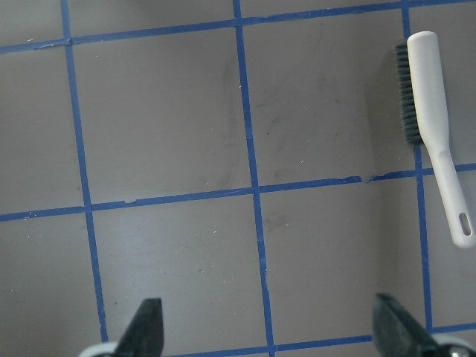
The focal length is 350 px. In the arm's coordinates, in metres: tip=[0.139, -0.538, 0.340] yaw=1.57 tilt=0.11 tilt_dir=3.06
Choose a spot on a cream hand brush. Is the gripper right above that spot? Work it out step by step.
Cream hand brush: at (431, 111)
Going straight down, the gripper lands at: (248, 221)
Error right in the picture ≈ 0.235 m
Error up in the picture ≈ 0.140 m
Picture right, in the arm's axes = (cos(yaw), sin(yaw)) = (cos(1.57), sin(1.57)) = (0.001, 1.000)
Picture up, in the arm's axes = (-sin(yaw), cos(yaw)) = (-1.000, 0.001)
Move = error right · picture right + error up · picture up = 0.235 · (0.001, 1.000) + 0.140 · (-1.000, 0.001) = (-0.140, 0.235) m
Target = tip + move = (0.139, -0.538) + (-0.140, 0.235) = (-0.001, -0.303) m
Distance to move = √((-0.140)² + 0.235²) = 0.274 m
Lined up (within 0.02 m)? 0.274 ≥ 0.02, so no
